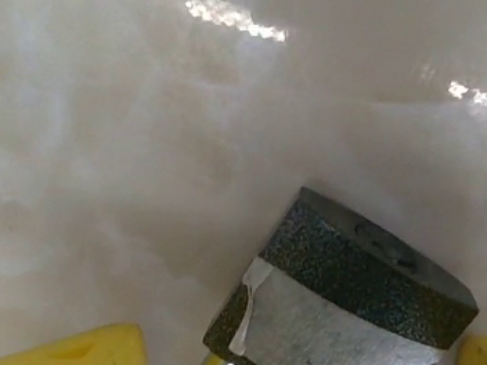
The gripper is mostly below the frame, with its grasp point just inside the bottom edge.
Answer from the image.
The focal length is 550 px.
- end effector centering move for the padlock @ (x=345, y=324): 0.6 centimetres right; 1.5 centimetres up
